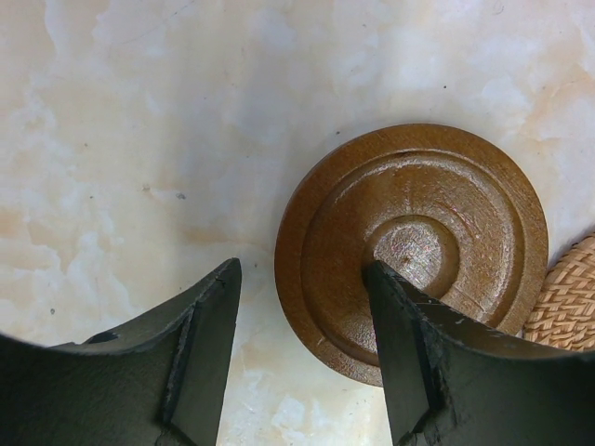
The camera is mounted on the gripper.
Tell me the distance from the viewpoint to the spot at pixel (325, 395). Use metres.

I'd estimate 0.166 metres.

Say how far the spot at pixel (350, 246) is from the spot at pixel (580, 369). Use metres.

approx 0.108 metres

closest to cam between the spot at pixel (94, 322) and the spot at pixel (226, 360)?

That's the spot at pixel (226, 360).

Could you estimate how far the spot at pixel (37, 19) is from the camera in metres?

It's roughly 0.133 metres from the lens.

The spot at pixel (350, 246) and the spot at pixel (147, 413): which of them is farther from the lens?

That's the spot at pixel (350, 246).

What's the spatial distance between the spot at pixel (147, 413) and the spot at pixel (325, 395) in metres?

Roughly 0.117 metres in a straight line.

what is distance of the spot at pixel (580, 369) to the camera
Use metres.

Roughly 0.039 metres.

